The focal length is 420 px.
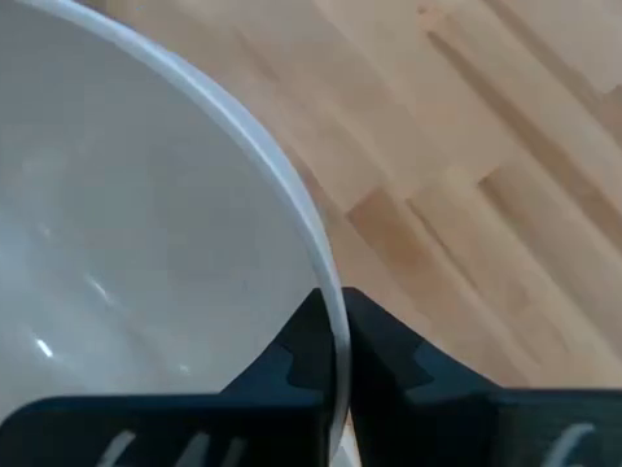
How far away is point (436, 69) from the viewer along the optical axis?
1.061 feet

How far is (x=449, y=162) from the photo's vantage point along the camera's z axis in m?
0.324

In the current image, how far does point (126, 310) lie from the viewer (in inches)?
5.57

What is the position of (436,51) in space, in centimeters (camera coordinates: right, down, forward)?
(9.5, -13.9, 32.3)

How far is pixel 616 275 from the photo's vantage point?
11.67 inches

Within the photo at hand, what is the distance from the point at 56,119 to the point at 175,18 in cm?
32.1

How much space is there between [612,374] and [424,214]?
0.171m

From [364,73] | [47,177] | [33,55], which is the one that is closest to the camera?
[33,55]

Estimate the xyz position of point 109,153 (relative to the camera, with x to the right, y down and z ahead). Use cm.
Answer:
(-6.0, -2.3, 12.2)

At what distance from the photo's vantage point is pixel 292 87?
35.7cm

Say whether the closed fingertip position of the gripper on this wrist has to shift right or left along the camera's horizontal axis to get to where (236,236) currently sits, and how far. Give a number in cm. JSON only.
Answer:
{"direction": "left", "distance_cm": 2.9}

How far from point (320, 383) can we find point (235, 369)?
79mm

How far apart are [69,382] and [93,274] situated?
3.8cm

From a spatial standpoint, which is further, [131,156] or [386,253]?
[386,253]

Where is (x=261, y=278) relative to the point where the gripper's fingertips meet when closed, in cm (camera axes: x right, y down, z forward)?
(-2.2, -0.6, 1.3)

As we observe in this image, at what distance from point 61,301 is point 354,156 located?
0.252m

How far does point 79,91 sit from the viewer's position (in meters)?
0.111

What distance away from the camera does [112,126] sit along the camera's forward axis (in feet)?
0.382

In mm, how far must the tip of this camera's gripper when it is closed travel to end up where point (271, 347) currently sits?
39

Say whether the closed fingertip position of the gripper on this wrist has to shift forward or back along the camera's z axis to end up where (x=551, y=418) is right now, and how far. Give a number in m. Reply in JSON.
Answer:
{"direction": "back", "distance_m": 0.073}

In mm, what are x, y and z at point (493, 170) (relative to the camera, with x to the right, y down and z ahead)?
(135, -47, 316)

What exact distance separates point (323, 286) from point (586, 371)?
12.08 inches

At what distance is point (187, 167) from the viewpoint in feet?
0.383

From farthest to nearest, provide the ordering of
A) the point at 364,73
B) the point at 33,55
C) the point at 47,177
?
1. the point at 364,73
2. the point at 47,177
3. the point at 33,55

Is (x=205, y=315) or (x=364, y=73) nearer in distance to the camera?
(x=205, y=315)

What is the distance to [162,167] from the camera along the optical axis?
120 mm

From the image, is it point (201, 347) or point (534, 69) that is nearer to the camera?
point (201, 347)
